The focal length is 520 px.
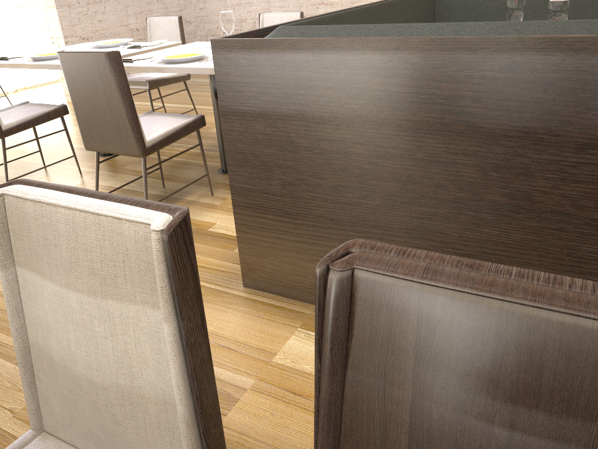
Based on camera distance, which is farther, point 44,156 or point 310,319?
point 44,156

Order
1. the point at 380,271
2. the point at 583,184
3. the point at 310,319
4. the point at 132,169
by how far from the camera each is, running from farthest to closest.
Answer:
1. the point at 132,169
2. the point at 310,319
3. the point at 583,184
4. the point at 380,271

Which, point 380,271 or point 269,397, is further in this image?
point 269,397

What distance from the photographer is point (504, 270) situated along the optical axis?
0.47 meters

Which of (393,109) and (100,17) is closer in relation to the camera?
(393,109)

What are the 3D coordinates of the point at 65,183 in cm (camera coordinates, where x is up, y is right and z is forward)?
(12, -154, 341)

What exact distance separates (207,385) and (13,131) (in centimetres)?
294

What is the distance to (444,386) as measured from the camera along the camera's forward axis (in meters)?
0.49

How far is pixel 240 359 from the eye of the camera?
5.67 feet

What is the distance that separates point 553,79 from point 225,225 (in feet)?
5.80

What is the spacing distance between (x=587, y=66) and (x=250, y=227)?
4.02 ft

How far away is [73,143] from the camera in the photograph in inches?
169

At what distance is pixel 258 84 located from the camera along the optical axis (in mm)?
1716

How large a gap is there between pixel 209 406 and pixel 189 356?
10 centimetres

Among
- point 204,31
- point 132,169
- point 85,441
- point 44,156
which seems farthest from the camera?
point 204,31

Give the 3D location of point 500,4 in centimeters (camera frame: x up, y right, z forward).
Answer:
(123, 126, 323)

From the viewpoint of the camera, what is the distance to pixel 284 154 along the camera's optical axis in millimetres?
1775

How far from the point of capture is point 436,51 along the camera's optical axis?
4.60 ft

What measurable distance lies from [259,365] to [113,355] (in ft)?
3.38

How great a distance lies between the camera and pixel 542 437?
0.45 metres

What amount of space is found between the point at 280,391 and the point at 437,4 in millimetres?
2791

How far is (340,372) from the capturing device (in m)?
0.54

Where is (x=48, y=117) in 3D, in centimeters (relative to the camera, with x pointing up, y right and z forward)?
(54, -159, 329)
